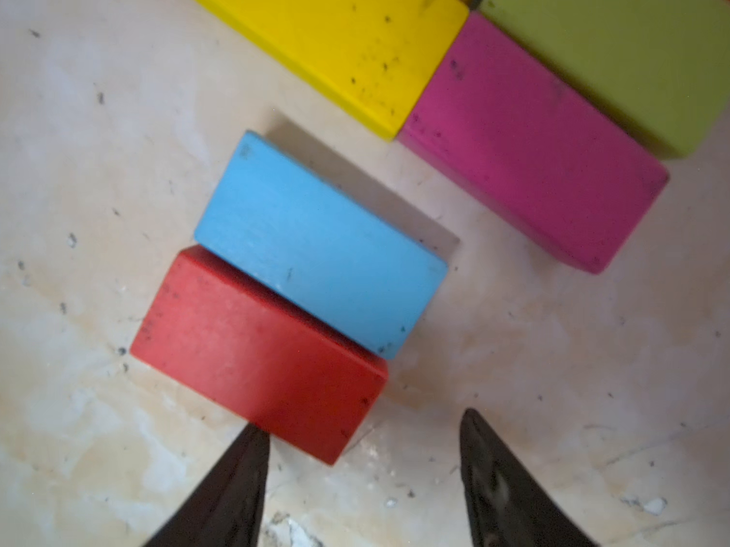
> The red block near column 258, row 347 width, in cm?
3.0 centimetres
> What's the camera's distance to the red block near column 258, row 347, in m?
0.080 metres
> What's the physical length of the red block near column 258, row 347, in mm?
58 millimetres
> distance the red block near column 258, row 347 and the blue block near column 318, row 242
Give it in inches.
1.1 inches
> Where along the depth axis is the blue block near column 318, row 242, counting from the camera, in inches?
3.1 inches
